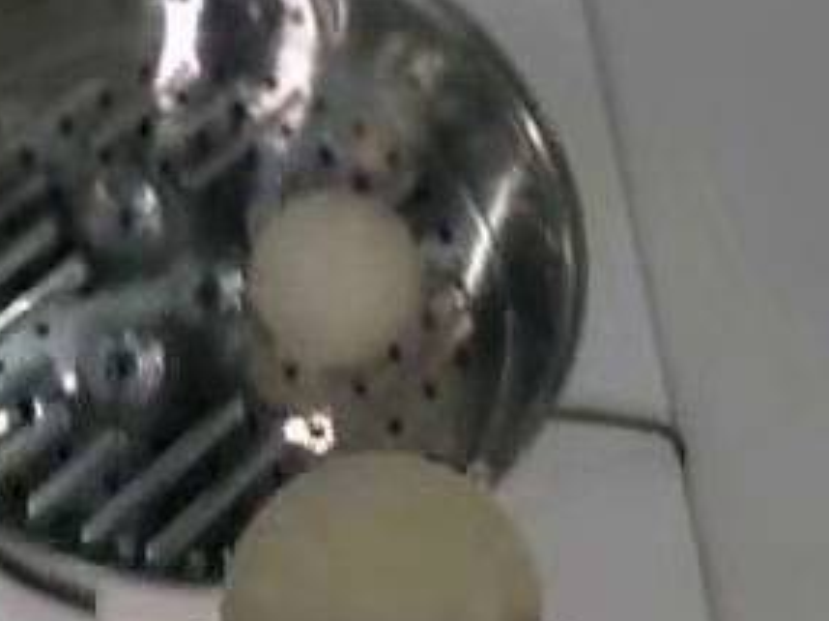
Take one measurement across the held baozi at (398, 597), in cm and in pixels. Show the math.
Real size ≈ 7.8 cm
Opposite edges: (224, 597), (543, 597)
Size in the image = 543 − 224 = 319 px
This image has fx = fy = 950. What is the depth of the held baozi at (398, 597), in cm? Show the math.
Distance from the camera = focal length × real size ÷ size in the image = 950 × 7.8 ÷ 319 = 23.2 cm
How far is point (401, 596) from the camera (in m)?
0.223
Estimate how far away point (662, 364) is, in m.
0.623
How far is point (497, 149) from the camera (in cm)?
40.4
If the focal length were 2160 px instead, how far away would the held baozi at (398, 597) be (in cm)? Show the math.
Distance from the camera = focal length × real size ÷ size in the image = 2160 × 7.8 ÷ 319 = 52.8 cm
